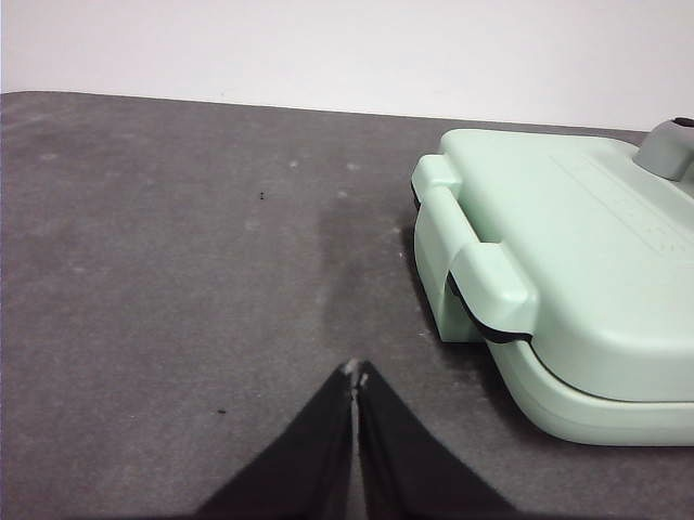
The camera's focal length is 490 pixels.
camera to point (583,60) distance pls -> roughly 68.5 cm
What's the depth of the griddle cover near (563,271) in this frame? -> roughly 22.7 cm
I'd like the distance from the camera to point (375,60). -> roughly 66.0 cm
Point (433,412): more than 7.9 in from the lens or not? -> yes
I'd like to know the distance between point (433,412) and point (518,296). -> roughly 8.2 cm
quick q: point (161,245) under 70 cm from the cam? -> yes
